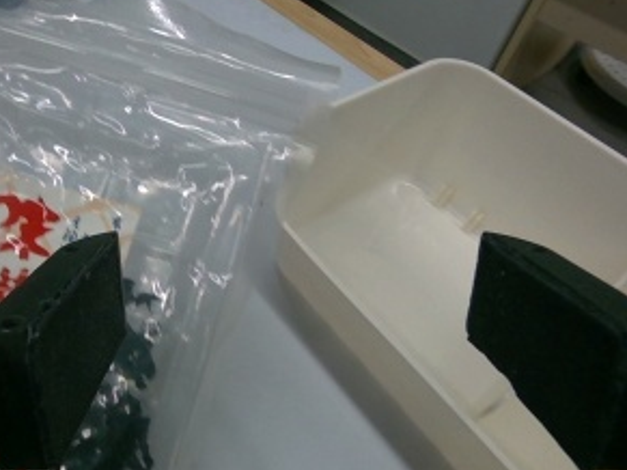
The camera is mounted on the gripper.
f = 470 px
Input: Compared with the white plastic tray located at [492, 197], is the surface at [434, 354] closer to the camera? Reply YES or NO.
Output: YES.
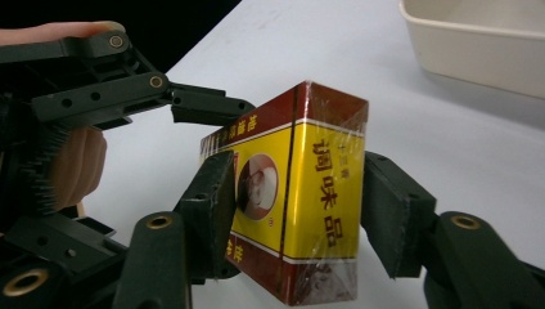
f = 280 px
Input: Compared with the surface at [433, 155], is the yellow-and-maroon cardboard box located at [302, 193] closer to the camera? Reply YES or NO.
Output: YES.
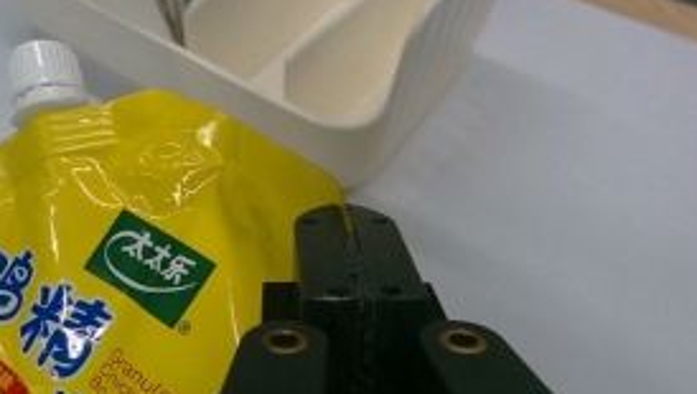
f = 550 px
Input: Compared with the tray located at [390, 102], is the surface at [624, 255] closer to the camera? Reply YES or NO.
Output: NO.
